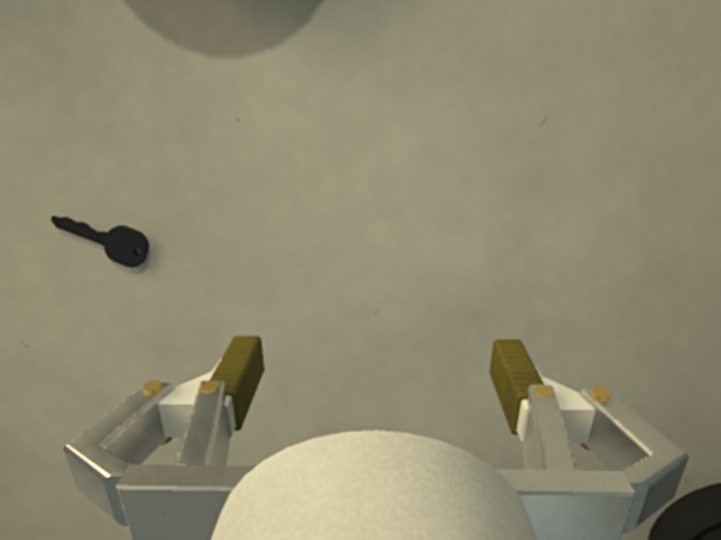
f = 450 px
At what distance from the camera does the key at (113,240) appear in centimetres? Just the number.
22.6

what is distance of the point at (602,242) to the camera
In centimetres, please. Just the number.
21.8

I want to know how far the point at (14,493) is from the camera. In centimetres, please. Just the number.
29.3

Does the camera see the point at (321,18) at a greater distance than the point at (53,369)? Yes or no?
no

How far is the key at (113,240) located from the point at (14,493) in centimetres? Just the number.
19.4

